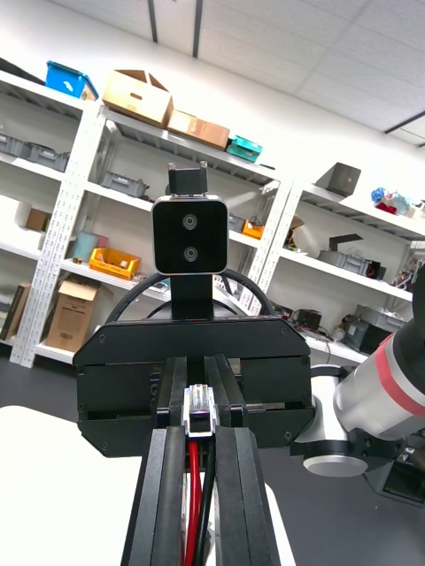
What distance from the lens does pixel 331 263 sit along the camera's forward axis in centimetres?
262.3

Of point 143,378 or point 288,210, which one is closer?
point 143,378

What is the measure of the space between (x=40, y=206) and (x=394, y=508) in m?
3.172

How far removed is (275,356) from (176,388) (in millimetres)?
72

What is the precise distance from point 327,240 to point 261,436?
288.0 centimetres

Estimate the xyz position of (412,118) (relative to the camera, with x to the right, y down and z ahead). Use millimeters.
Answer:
(1547, -1247, 2625)

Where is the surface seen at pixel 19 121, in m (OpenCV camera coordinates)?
(-1.434, -1.210, 2.590)

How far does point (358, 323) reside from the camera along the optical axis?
2705 mm

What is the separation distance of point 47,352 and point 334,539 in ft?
6.384

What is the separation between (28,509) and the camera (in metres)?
0.593

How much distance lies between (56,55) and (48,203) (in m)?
1.144

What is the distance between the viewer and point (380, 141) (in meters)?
2.921

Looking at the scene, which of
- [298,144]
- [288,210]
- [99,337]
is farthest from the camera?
[298,144]

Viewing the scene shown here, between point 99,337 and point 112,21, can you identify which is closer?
point 99,337

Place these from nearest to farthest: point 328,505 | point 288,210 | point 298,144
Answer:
1. point 328,505
2. point 288,210
3. point 298,144

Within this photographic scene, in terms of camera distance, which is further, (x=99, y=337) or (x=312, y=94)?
(x=312, y=94)

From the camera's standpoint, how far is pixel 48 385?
2103 mm

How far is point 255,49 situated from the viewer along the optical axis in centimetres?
239.9

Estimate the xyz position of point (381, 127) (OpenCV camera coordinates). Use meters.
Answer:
(1.432, -1.288, 2.873)

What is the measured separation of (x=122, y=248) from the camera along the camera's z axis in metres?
2.767

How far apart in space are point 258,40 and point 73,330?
91.76 inches

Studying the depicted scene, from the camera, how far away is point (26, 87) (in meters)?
2.134

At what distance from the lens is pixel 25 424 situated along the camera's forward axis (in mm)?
805
